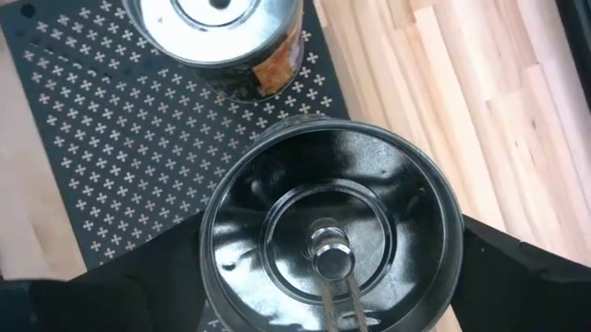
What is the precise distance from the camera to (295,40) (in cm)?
14.8

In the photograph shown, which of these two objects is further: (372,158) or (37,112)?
(37,112)

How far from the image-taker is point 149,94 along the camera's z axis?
0.21 metres

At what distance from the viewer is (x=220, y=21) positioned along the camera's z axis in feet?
0.39

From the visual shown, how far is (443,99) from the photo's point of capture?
0.34 m

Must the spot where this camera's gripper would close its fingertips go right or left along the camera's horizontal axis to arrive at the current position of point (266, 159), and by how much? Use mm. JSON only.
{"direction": "left", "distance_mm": 19}

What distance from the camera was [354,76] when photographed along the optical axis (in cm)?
34.4

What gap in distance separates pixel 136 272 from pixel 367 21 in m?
0.36

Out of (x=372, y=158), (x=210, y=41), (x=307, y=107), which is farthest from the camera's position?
(x=307, y=107)

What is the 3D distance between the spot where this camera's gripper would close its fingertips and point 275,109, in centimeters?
11.7

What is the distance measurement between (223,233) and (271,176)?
22mm

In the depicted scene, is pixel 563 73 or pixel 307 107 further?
pixel 563 73

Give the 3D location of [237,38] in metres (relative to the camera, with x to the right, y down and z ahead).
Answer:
(-0.022, -0.052, 0.118)

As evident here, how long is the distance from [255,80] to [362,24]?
0.24 m

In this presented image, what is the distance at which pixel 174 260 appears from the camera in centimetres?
7.0

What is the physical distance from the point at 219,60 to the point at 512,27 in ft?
1.24

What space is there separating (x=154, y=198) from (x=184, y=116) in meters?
0.06

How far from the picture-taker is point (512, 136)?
1.133ft

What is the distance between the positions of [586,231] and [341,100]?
365mm

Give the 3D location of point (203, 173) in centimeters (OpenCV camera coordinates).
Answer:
(-6.4, 0.4, 21.1)

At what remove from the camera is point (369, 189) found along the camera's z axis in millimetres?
90

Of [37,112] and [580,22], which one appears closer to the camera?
[37,112]

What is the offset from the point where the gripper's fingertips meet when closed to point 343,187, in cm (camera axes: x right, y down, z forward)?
(0.4, -1.3, -1.9)

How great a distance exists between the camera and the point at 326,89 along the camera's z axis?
205 mm

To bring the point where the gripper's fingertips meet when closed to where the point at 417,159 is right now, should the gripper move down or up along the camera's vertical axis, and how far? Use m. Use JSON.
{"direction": "up", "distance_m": 0.021}

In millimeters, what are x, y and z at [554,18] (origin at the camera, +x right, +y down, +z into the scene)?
(298, -171, 339)

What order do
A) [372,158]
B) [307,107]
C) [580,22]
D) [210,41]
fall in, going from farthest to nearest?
[580,22]
[307,107]
[210,41]
[372,158]
